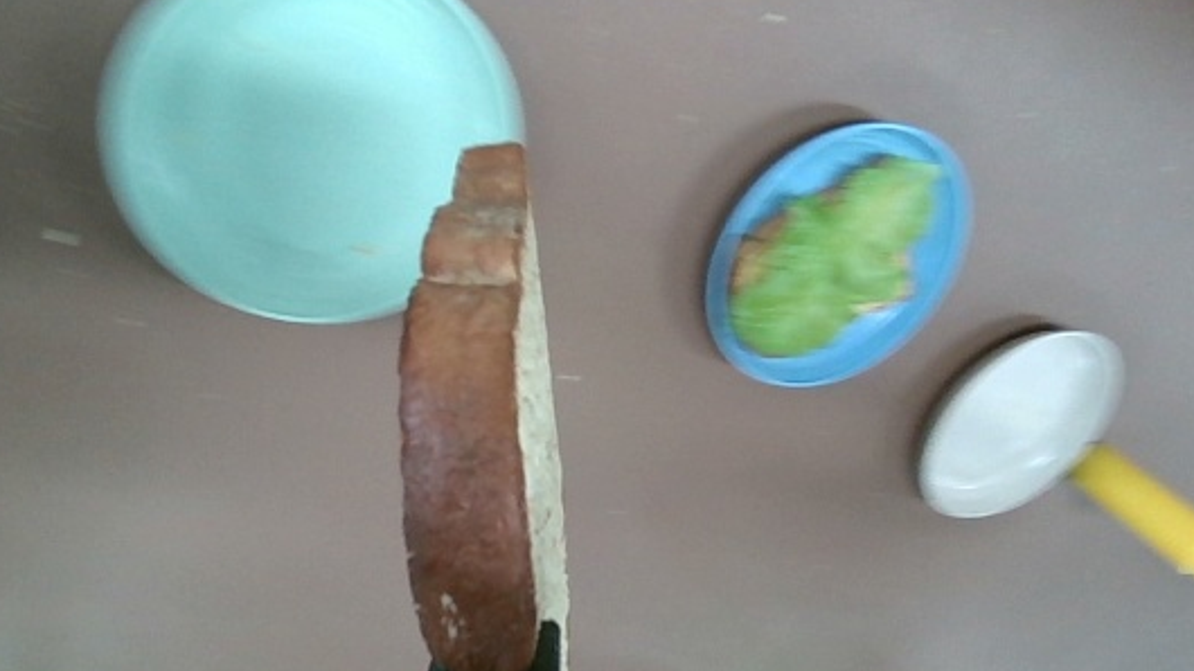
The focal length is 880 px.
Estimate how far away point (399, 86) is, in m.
0.46
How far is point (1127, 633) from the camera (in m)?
1.10
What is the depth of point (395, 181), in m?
0.48
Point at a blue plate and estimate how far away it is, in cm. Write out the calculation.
Position in the image: (823, 160)
Edges: (737, 367), (938, 142)
Span in pixels = √((938 - 737)² + (367 - 142)²) = 302 px
Real span ≈ 20.1 cm
Distance = focal length × real span / span in pixels = 880 × 20.1 / 302 = 58.6 cm
